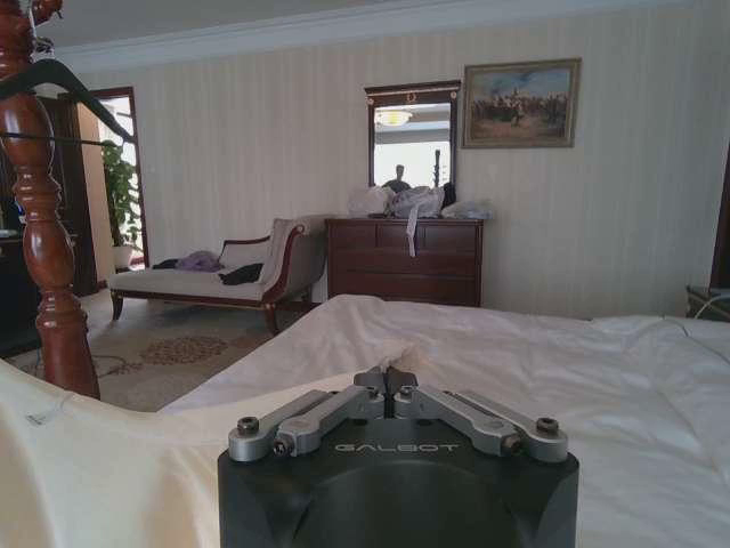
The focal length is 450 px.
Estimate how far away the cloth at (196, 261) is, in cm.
398.1
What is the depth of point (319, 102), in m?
3.790
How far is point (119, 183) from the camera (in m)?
5.520
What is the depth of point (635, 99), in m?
3.119
